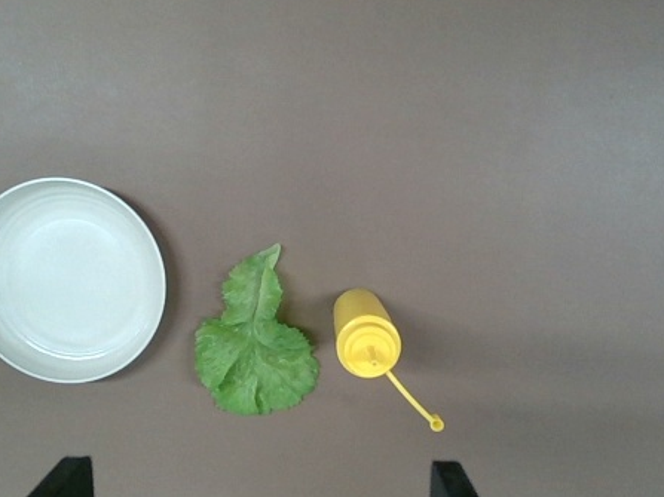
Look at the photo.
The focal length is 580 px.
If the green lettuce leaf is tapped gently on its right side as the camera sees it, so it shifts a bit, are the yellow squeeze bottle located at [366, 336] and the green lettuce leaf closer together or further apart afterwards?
further apart
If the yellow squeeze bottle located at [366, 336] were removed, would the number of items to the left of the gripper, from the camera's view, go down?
no
